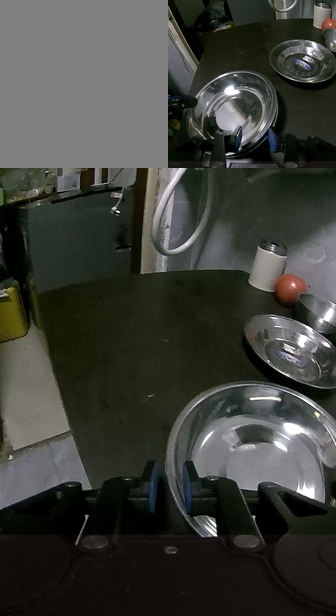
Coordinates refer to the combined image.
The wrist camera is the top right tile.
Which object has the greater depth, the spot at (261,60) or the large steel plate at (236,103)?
spot at (261,60)
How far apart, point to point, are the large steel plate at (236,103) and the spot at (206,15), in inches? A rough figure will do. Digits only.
67
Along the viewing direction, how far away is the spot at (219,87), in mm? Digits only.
238
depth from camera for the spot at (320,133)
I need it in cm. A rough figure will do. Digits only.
17
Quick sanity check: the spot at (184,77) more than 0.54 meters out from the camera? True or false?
True
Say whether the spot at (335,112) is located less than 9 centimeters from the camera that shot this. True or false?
False
